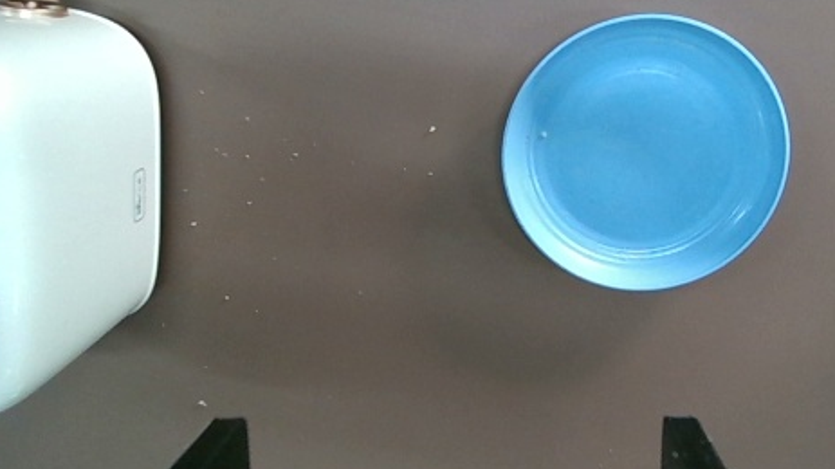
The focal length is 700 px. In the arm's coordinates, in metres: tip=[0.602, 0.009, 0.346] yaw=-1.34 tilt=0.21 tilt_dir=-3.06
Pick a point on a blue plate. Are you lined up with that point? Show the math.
Blue plate: at (644, 152)
Going straight down, the gripper lands at: (502, 108)
Offset right in the picture ≈ 0.102 m
Offset up in the picture ≈ -0.031 m
Picture right, in the arm's axes = (cos(yaw), sin(yaw)) = (cos(-1.34), sin(-1.34)) = (0.229, -0.973)
Picture up, in the arm's axes = (-sin(yaw), cos(yaw)) = (0.973, 0.229)
Move = offset right · picture right + offset up · picture up = 0.102 · (0.229, -0.973) + (-0.031) · (0.973, 0.229) = (-0.007, -0.106) m
Goal = tip + move = (0.602, 0.009) + (-0.007, -0.106) = (0.595, -0.097) m
Length of the move = √((-0.007)² + (-0.106)²) = 0.106 m
Lined up (within 0.02 m)? 0.106 ≥ 0.02, so no
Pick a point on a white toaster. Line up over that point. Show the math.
White toaster: at (27, 204)
Going straight down, the gripper lands at: (502, 108)
Offset right in the picture ≈ -0.248 m
Offset up in the picture ≈ -0.015 m
Picture right, in the arm's axes = (cos(yaw), sin(yaw)) = (cos(-1.34), sin(-1.34)) = (0.229, -0.973)
Picture up, in the arm's axes = (-sin(yaw), cos(yaw)) = (0.973, 0.229)
Move = offset right · picture right + offset up · picture up = -0.248 · (0.229, -0.973) + (-0.015) · (0.973, 0.229) = (-0.071, 0.238) m
Goal = tip + move = (0.602, 0.009) + (-0.071, 0.238) = (0.531, 0.247) m
Length of the move = √((-0.071)² + 0.238²) = 0.248 m
Lined up before the move (within 0.02 m)? 0.248 ≥ 0.02, so no
